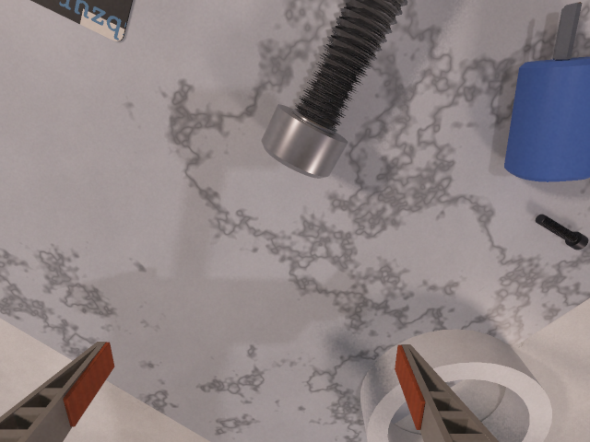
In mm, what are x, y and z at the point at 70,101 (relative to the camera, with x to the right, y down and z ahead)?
(-96, -51, 152)

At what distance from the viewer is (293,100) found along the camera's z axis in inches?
5.92

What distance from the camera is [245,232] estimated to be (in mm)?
175

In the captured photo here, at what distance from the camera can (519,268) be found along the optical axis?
0.181 metres

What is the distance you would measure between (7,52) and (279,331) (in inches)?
7.03

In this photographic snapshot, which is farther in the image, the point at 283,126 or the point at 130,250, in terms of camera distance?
the point at 130,250

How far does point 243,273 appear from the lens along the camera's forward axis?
0.606 feet

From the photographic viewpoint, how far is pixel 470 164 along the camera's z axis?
16.0 cm

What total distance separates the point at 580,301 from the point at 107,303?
0.253 meters

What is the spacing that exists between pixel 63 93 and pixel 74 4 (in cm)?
3.5

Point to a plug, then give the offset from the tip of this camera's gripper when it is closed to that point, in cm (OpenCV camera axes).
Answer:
(552, 112), offset (10.4, -8.1, 1.5)

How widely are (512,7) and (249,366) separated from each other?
0.702 feet

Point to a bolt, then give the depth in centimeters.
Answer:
[340, 70], 12.5 centimeters

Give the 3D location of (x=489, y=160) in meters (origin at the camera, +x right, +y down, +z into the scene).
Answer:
(0.087, -0.027, 0.159)

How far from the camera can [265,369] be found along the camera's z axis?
21.1 cm

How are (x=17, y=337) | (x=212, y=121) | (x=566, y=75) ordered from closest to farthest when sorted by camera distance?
1. (x=566, y=75)
2. (x=212, y=121)
3. (x=17, y=337)

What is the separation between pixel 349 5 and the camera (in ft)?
0.394

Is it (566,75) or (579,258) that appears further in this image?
(579,258)

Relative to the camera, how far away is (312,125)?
0.130 meters
